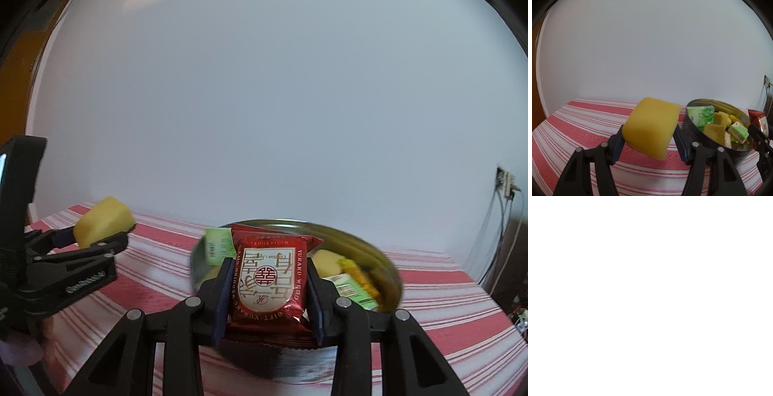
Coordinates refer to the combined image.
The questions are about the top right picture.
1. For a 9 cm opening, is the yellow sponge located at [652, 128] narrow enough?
Yes.
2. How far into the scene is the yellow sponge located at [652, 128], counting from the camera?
0.091 m.
